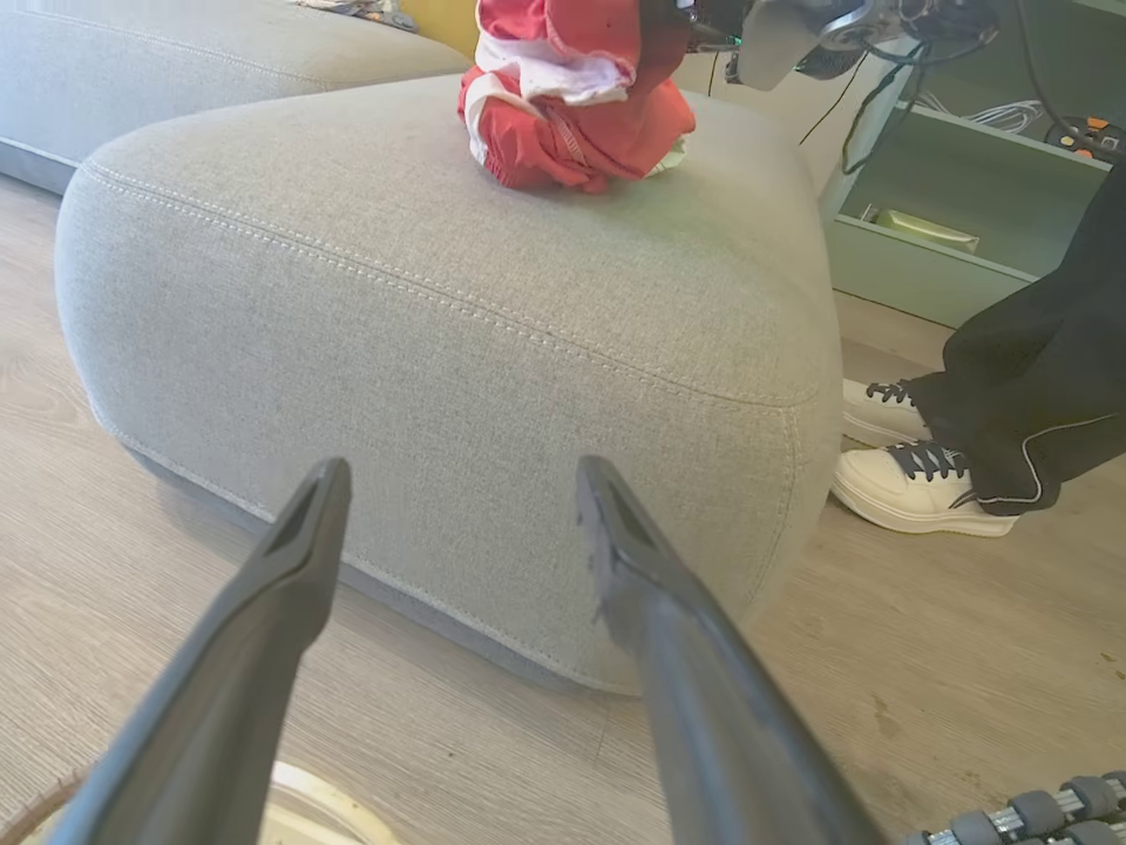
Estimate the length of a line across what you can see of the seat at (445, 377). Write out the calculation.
Real size ~ 54.7 cm
Endpoints: (68, 348), (842, 408)
Size in the image = sqrt((842 - 68)**2 + (408 - 348)**2) = 776 px
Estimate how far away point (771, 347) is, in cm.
31.4
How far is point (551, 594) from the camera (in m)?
0.353
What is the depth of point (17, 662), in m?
0.438
